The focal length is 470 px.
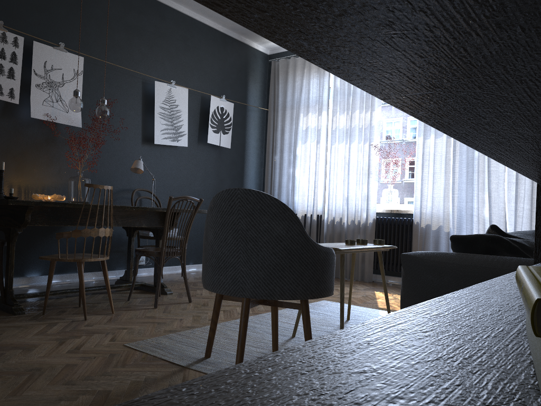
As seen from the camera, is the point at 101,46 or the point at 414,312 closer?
the point at 414,312

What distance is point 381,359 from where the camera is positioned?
301mm

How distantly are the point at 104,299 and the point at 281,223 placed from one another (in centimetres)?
222

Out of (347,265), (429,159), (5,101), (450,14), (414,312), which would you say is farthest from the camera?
(347,265)

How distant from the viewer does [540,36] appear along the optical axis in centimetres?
27

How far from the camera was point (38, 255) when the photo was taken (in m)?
4.10

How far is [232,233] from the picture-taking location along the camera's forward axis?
1.96m

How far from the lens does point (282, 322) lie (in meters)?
3.08

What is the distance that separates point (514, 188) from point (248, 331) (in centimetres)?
308

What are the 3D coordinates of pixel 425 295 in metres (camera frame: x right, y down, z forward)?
(0.54, 0.30, 1.65)

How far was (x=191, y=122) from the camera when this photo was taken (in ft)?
17.9

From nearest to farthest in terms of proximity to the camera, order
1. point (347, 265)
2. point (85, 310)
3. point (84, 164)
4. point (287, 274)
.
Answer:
point (287, 274), point (85, 310), point (84, 164), point (347, 265)

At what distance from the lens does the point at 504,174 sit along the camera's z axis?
485 centimetres

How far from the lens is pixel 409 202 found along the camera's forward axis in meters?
5.46

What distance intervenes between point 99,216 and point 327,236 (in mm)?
2929

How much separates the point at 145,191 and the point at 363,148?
8.11 feet

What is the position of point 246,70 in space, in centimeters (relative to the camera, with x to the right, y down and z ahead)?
(-32, -185, 620)

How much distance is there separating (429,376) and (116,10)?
5.09 metres

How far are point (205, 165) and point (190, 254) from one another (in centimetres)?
107

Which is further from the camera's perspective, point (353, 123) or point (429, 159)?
point (353, 123)

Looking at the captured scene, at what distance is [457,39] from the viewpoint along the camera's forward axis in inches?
10.9

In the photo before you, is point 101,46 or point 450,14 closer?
point 450,14

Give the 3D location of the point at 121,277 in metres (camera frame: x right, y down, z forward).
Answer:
(-1.37, 0.62, 4.31)
